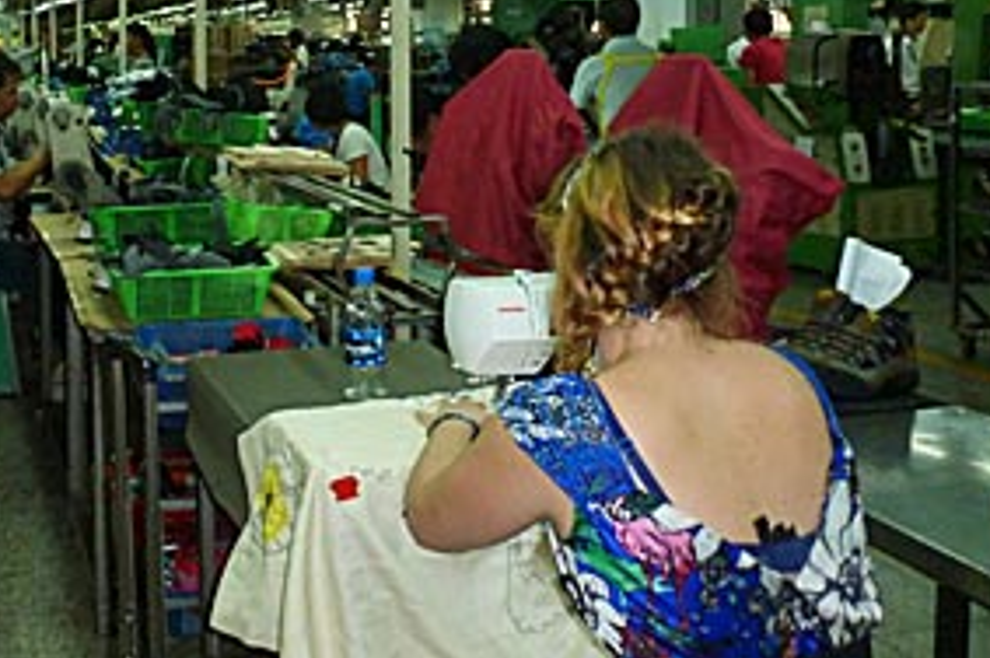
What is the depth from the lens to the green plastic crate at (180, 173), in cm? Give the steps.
Edges: (139, 168), (216, 171)
Real size across the view ≈ 34.7 cm
Size in pixels = √((216 − 139)² + (171 − 168)²) = 77 px
Focal length ≈ 1700 px
Distance from the camera = focal length × real size ÷ size in pixels = 1700 × 34.7 ÷ 77 = 766.1 cm
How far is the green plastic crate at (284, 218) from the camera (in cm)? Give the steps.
Edges: (223, 215), (332, 224)
Real size across the view ≈ 34.6 cm
Size in pixels = √((332 − 223)² + (224 − 215)²) = 109 px
Distance from the camera = focal length × real size ÷ size in pixels = 1700 × 34.6 ÷ 109 = 539.6 cm
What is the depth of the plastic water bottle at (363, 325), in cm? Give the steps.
Edges: (356, 267), (369, 398)
Real size across the view ≈ 27.0 cm
Size in pixels = √((369 − 356)² + (398 − 267)²) = 132 px
Distance from the camera = focal length × real size ÷ size in pixels = 1700 × 27.0 ÷ 132 = 347.7 cm
